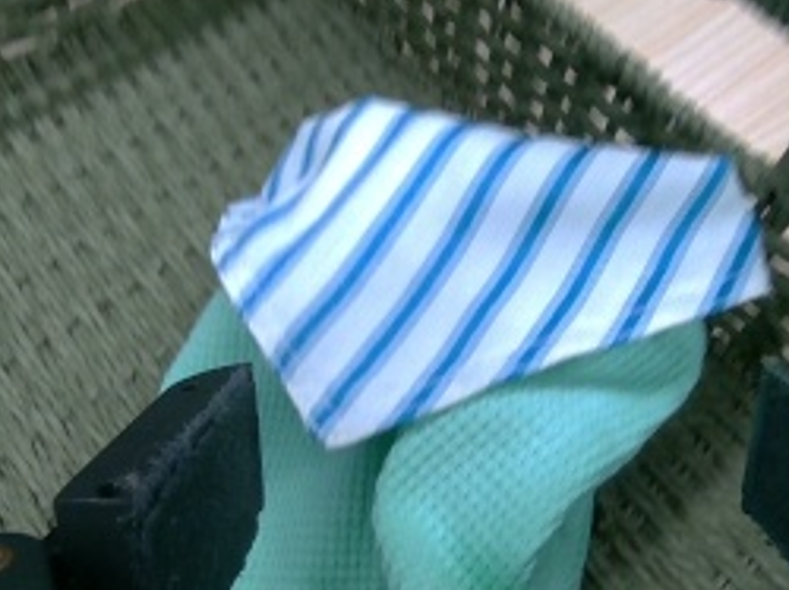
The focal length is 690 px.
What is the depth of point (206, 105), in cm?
24.0
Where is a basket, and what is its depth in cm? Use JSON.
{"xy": [29, 127], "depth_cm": 23.8}
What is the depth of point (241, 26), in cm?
25.5
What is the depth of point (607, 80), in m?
0.164
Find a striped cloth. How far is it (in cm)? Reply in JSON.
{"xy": [452, 250], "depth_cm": 14.4}
